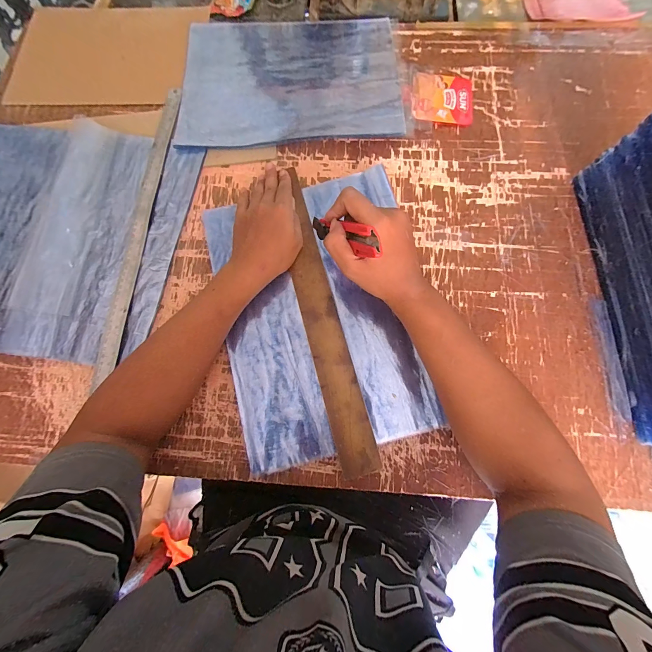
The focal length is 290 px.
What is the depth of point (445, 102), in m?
0.474
